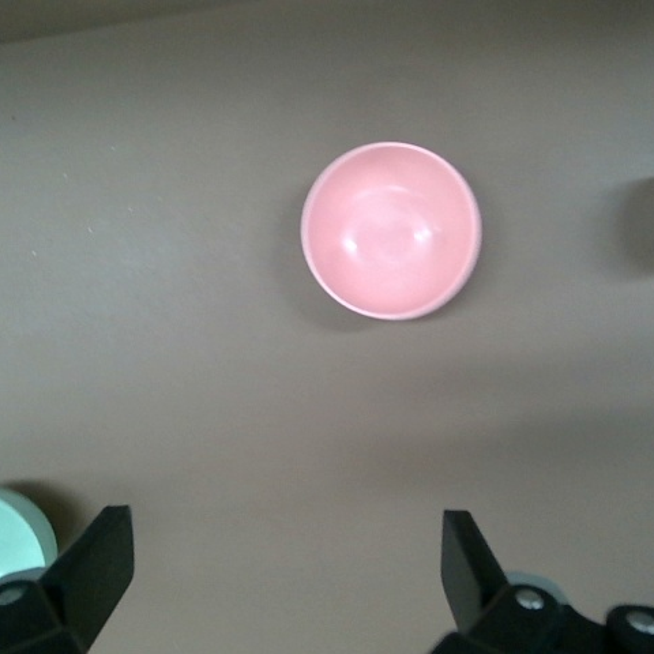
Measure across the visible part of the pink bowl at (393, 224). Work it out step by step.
True span ≈ 13.9 cm
Opposite edges: (301, 231), (480, 231)
Apparent span = 480 − 301 = 179 px
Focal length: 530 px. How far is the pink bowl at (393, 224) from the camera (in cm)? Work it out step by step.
Distance = focal length × true span / apparent span = 530 × 13.9 / 179 = 41.2 cm
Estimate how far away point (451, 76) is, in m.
0.454
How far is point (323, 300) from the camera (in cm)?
46.9
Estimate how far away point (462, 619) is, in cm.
12.4
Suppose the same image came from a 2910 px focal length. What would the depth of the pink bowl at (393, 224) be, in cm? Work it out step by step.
Distance = focal length × true span / apparent span = 2910 × 13.9 / 179 = 226.0 cm
